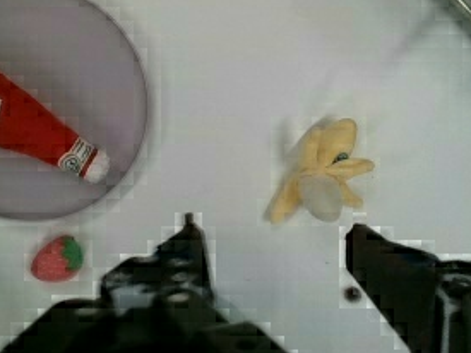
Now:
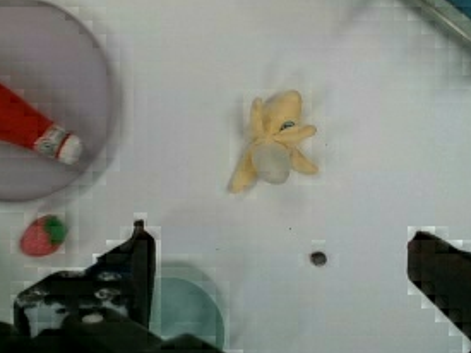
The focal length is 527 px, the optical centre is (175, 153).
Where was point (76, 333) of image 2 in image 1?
on the gripper
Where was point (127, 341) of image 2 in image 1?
on the gripper
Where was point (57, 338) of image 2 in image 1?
on the gripper
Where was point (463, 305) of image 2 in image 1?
on the gripper
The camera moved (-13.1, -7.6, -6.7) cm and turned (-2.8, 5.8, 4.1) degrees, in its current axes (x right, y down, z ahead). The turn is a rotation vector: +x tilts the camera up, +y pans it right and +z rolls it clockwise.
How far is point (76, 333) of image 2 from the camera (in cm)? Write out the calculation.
In image 1: it moves with the camera, so can't triangulate
Depth by eye ≈ 9.6 cm
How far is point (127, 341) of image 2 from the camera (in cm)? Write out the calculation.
In image 1: it moves with the camera, so can't triangulate
Depth by eye ≈ 9.2 cm
